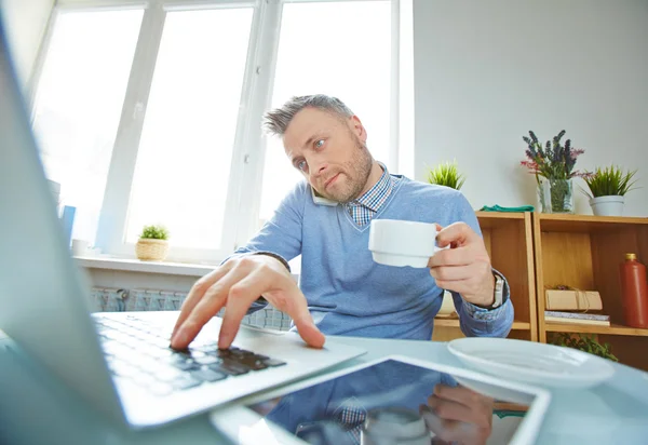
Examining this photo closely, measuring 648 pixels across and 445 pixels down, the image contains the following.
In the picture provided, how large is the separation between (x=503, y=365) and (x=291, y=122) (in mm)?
920

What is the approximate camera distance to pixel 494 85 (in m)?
1.71

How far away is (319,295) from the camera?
851 mm

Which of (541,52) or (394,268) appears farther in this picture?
(541,52)

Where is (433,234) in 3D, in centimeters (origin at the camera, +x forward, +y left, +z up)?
(48, -16, -2)

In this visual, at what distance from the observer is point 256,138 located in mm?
2068

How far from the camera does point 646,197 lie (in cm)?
153

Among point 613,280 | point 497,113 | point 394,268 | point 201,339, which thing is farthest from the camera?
point 497,113

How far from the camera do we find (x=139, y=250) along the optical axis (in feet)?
5.64

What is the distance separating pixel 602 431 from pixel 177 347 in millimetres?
375

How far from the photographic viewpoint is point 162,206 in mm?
2025

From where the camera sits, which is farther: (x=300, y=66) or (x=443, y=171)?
(x=300, y=66)

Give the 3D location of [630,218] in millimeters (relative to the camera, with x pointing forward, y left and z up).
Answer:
(1237, -1161, 14)

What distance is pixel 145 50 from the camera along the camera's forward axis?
7.33ft

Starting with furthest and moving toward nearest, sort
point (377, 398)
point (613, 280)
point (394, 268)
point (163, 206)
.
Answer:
1. point (163, 206)
2. point (613, 280)
3. point (394, 268)
4. point (377, 398)

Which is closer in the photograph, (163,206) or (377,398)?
(377,398)

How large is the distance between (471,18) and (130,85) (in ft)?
7.03

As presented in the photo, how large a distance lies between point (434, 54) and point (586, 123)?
0.84 m

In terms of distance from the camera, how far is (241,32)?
7.36 feet

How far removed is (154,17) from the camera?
7.52ft

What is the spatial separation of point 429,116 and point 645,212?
3.56ft

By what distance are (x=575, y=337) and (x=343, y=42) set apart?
6.80ft

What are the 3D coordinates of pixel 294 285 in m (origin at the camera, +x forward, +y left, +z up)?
(0.48, 0.04, -0.09)
